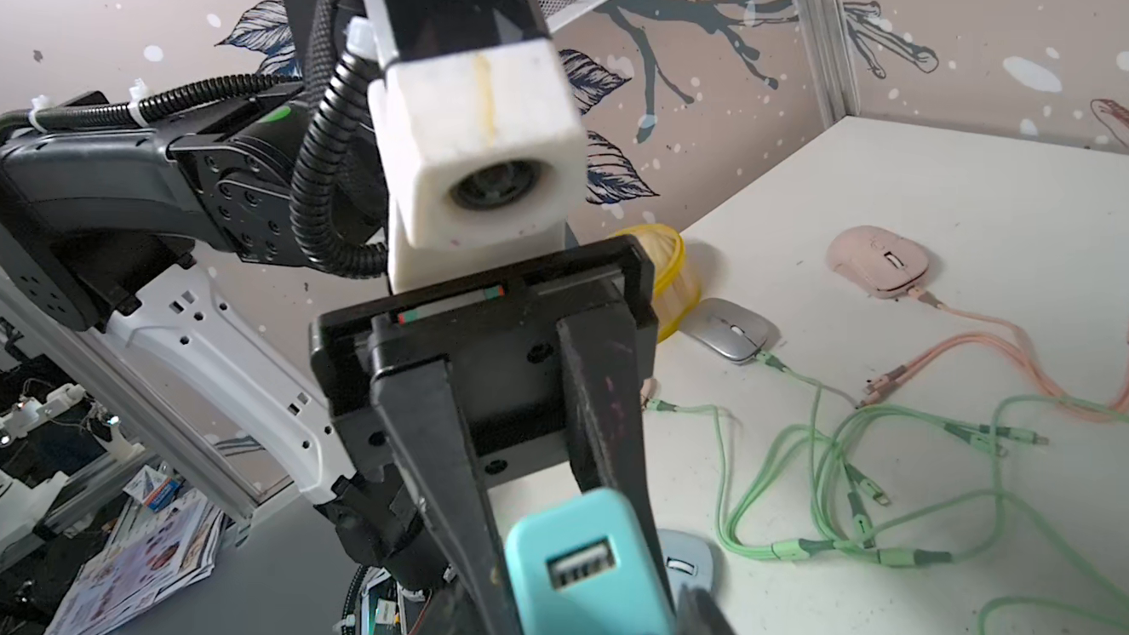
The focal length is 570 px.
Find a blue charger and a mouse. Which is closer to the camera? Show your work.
Blue charger: at (583, 571), depth ≈ 10.7 cm
Mouse: at (873, 256), depth ≈ 55.2 cm
Depths: 10.7 < 55.2
Closer: blue charger
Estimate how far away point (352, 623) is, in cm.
53.9
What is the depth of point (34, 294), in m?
0.372
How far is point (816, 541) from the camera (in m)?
0.385
